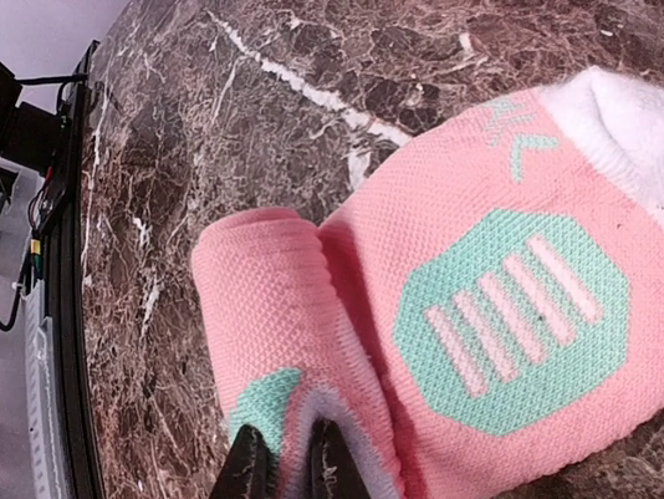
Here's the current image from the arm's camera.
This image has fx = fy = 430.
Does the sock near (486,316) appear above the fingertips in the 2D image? yes
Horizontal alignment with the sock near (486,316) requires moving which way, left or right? right
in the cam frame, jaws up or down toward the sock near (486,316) up
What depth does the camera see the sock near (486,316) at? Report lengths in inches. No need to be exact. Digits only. 3
